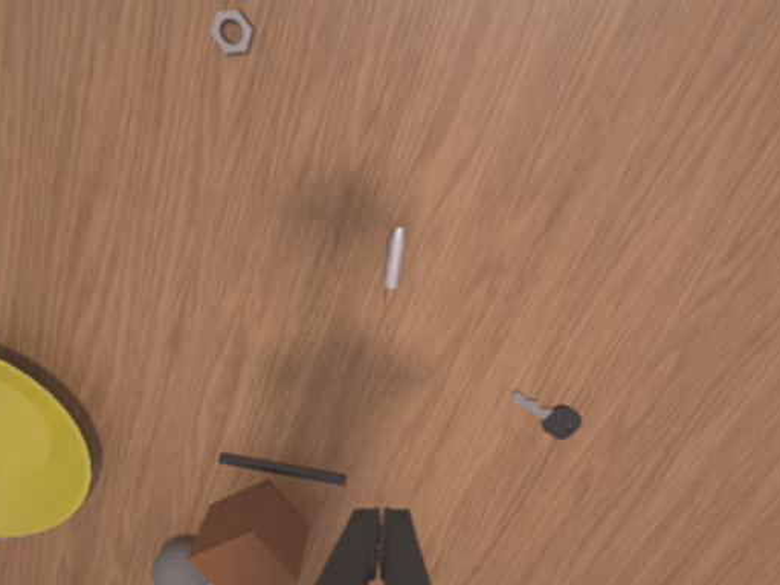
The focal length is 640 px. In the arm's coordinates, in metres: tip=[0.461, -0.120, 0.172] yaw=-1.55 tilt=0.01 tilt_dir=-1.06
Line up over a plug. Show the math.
Plug: at (394, 261)
Spot straight below the gripper: (410, 197)
Gap right in the picture: about -0.010 m
Gap up in the picture: about -0.031 m
Picture right, in the arm's axes = (cos(yaw), sin(yaw)) = (cos(-1.55), sin(-1.55)) = (0.021, -1.000)
Picture up, in the arm's axes = (-sin(yaw), cos(yaw)) = (1.000, 0.021)
Move = gap right * picture right + gap up * picture up = -0.010 * (0.021, -1.000) + (-0.031) * (1.000, 0.021) = (-0.031, 0.009) m
New position = tip + move = (0.461, -0.120) + (-0.031, 0.009) = (0.430, -0.111) m
Distance to move = sqrt((-0.031)^2 + 0.009^2) = 0.032 m
Lined up before moving (within 0.02 m)? 0.032 >= 0.02, so no
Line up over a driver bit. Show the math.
Driver bit: at (281, 469)
Spot straight below the gripper: (410, 197)
Gap right in the picture: about -0.087 m
Gap up in the picture: about -0.174 m
Picture right, in the arm's axes = (cos(yaw), sin(yaw)) = (cos(-1.55), sin(-1.55)) = (0.021, -1.000)
Picture up, in the arm's axes = (-sin(yaw), cos(yaw)) = (1.000, 0.021)
Move = gap right * picture right + gap up * picture up = -0.087 * (0.021, -1.000) + (-0.174) * (1.000, 0.021) = (-0.176, 0.083) m
New position = tip + move = (0.461, -0.120) + (-0.176, 0.083) = (0.285, -0.037) m
Distance to move = sqrt((-0.176)^2 + 0.083^2) = 0.195 m
Lined up before moving (within 0.02 m)? 0.195 >= 0.02, so no
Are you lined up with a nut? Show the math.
Nut: at (222, 35)
Spot straight below the gripper: (410, 197)
Gap right in the picture: about -0.083 m
Gap up in the picture: about 0.075 m
Picture right, in the arm's axes = (cos(yaw), sin(yaw)) = (cos(-1.55), sin(-1.55)) = (0.021, -1.000)
Picture up, in the arm's axes = (-sin(yaw), cos(yaw)) = (1.000, 0.021)
Move = gap right * picture right + gap up * picture up = -0.083 * (0.021, -1.000) + 0.075 * (1.000, 0.021) = (0.073, 0.085) m
New position = tip + move = (0.461, -0.120) + (0.073, 0.085) = (0.534, -0.035) m
Distance to move = sqrt(0.073^2 + 0.085^2) = 0.112 m
Lined up (within 0.02 m)? 0.112 >= 0.02, so no
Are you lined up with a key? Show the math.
Key: at (551, 416)
Spot straight below the gripper: (410, 197)
Gap right in the picture: about 0.084 m
Gap up in the picture: about -0.135 m
Picture right, in the arm's axes = (cos(yaw), sin(yaw)) = (cos(-1.55), sin(-1.55)) = (0.021, -1.000)
Picture up, in the arm's axes = (-sin(yaw), cos(yaw)) = (1.000, 0.021)
Move = gap right * picture right + gap up * picture up = 0.084 * (0.021, -1.000) + (-0.135) * (1.000, 0.021) = (-0.133, -0.087) m
New position = tip + move = (0.461, -0.120) + (-0.133, -0.087) = (0.328, -0.207) m
Distance to move = sqrt((-0.133)^2 + (-0.087)^2) = 0.159 m
Lined up (within 0.02 m)? 0.159 >= 0.02, so no
